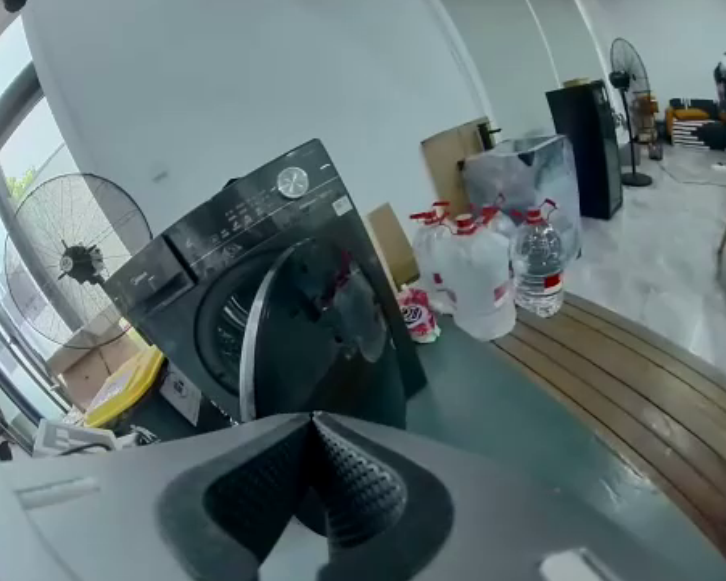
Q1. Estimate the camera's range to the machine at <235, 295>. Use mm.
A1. 491 mm

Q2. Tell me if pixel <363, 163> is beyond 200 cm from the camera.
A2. no

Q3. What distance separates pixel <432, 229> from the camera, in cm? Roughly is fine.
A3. 111 cm

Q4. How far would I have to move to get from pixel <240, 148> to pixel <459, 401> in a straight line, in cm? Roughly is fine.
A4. 143 cm

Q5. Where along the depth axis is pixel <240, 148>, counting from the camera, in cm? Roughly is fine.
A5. 100 cm

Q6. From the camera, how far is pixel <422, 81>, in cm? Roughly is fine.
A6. 122 cm

